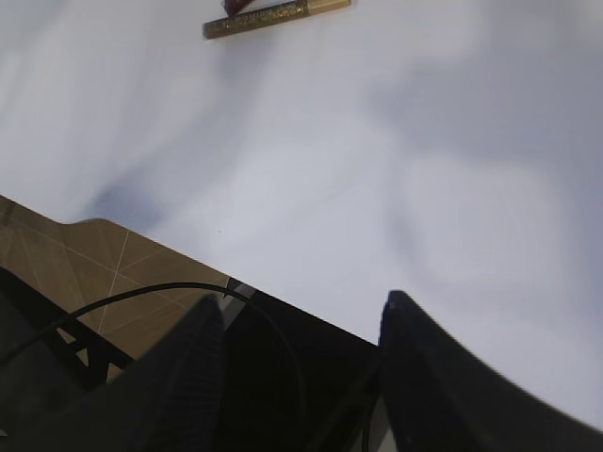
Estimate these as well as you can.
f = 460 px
With respect to the gripper tips, the lateral displacement of the gold glue pen is 4.5 cm to the left.
The up/down move of the end effector in its own frame that lines it up with the gold glue pen is 5.2 cm up.
Along where the gripper points, the separation between its tips and the gold glue pen is 31.6 cm.
